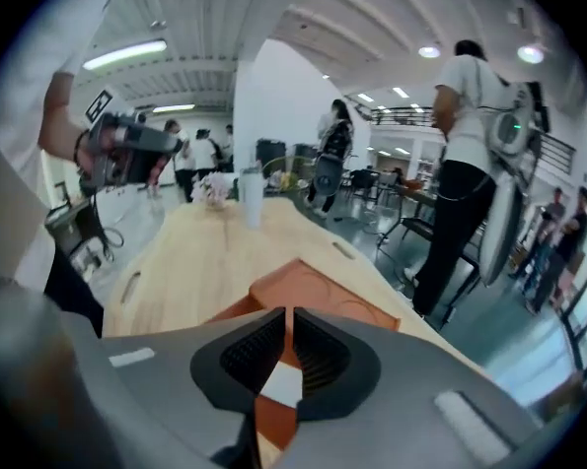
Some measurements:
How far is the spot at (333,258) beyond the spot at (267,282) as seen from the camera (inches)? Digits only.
8.5
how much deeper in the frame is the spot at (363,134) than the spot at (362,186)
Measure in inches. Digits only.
60.0
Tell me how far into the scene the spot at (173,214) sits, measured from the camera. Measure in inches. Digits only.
28.7
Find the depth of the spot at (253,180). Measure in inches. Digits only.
20.6
